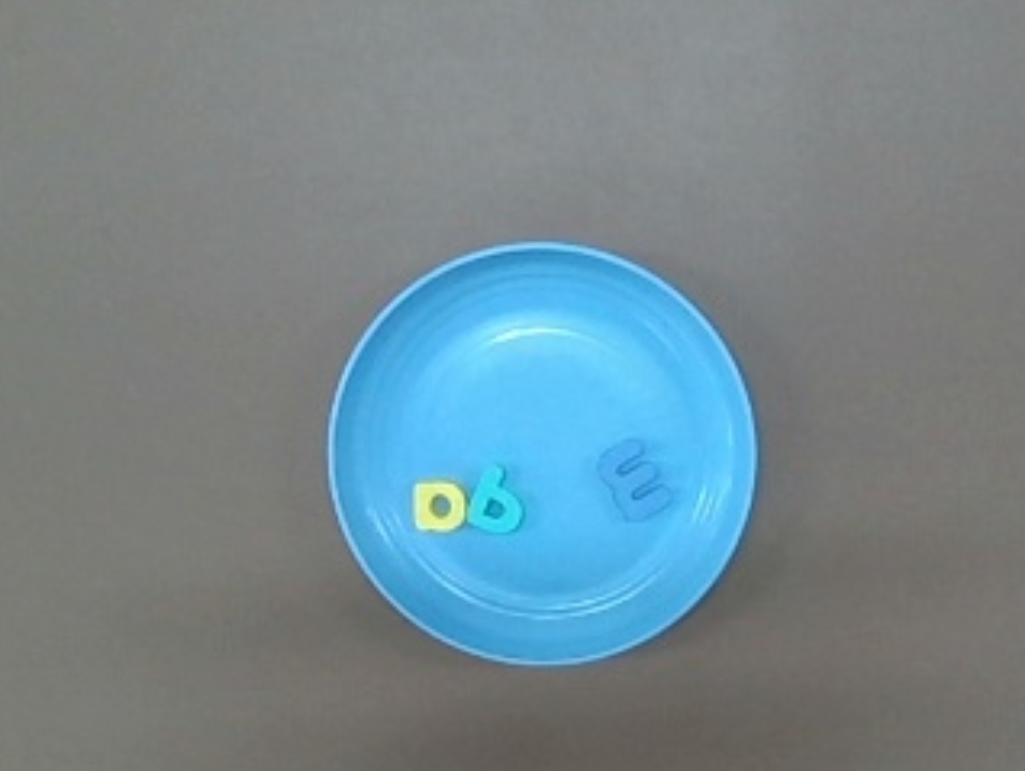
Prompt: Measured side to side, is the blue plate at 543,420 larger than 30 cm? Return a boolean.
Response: false

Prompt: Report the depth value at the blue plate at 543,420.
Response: 59.3 cm

